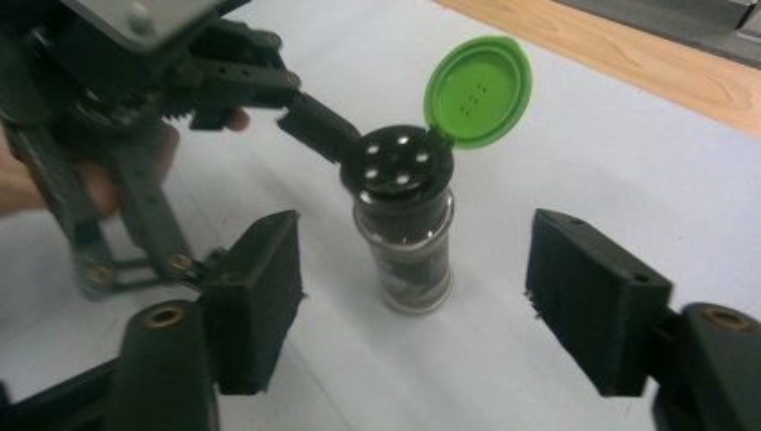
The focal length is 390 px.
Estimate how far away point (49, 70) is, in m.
0.123
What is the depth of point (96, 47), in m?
0.107
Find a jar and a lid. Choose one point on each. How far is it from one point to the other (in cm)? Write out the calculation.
Jar: pixel (408, 246), depth ≈ 15.3 cm
Lid: pixel (478, 88), depth ≈ 13.9 cm
Difference across the image ≈ 6.2 cm
Depth difference = 15.3 - 13.9 = 1.4 cm
Distance = √(difference across the image² + depth difference²) = √(6.2² + 1.4²) = 6.4 cm
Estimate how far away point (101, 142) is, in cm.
12.9
